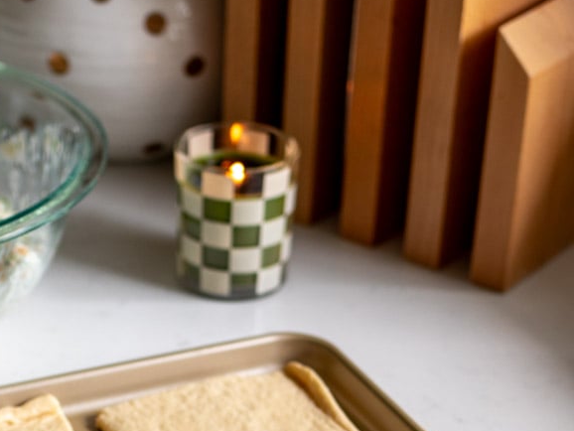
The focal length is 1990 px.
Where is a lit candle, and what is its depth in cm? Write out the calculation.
Pixel: (234, 208)
Edges: (231, 298), (238, 121)
Size in pixels = sqrt((238 - 231)^2 + (298 - 121)^2) = 177 px
Actual size ≈ 10.2 cm
Depth = focal length * actual size / size in pixels = 1990 * 10.2 / 177 = 114.7 cm
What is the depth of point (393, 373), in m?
1.111
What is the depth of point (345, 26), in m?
1.207
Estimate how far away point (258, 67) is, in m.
1.234
